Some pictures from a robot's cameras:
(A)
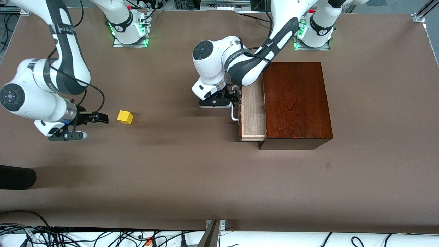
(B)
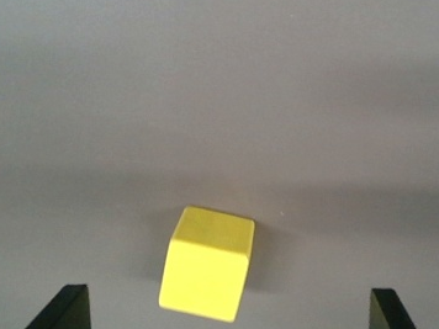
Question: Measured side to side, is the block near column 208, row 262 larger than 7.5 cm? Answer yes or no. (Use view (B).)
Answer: No

